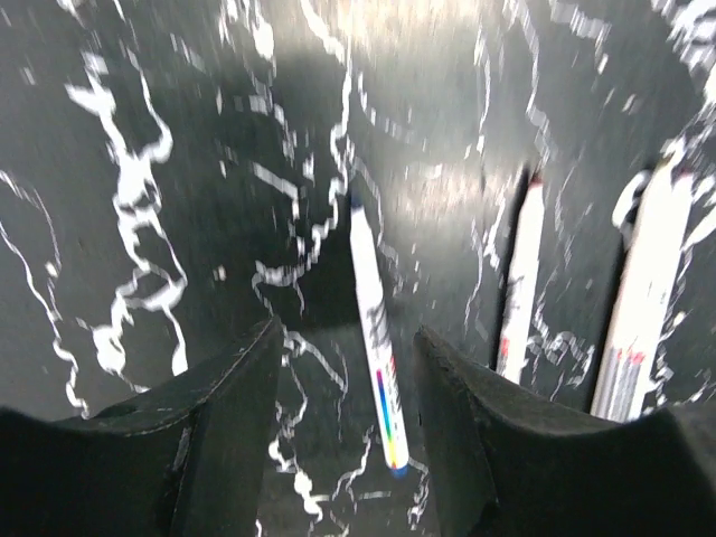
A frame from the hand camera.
[request] how far is the white pen near column 526, row 257 in front of gripper along the direction its pointing
A) 1.8 centimetres B) 3.0 centimetres C) 5.0 centimetres D) 8.4 centimetres
[reply] B
[request] Does the hand's line of travel pass the white pen near column 526, row 257 at a distance of 5 centimetres or less?
A) No B) Yes
[reply] A
